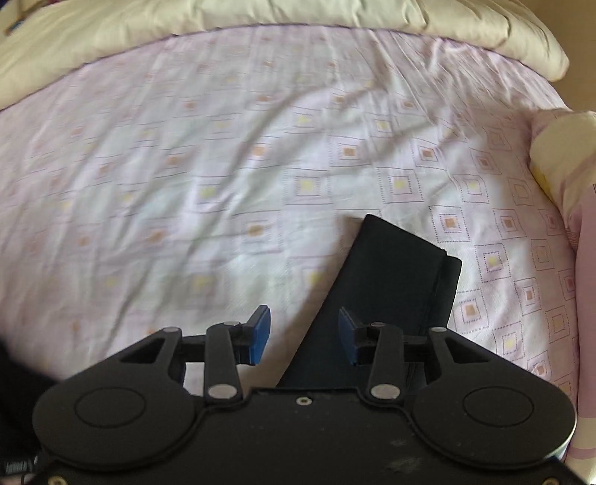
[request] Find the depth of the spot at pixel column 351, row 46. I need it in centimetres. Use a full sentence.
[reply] In this image, the depth of the spot at pixel column 351, row 46 is roughly 38.6cm.
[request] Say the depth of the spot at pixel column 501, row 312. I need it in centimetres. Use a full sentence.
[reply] The spot at pixel column 501, row 312 sits 23.4cm from the camera.
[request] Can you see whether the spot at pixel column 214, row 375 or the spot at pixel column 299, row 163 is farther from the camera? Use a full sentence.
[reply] Comparing the spot at pixel column 214, row 375 with the spot at pixel column 299, row 163, the object at greater depth is the spot at pixel column 299, row 163.
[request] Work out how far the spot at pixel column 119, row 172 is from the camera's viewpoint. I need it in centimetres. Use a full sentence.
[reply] The z-distance from the camera to the spot at pixel column 119, row 172 is 26.3cm.
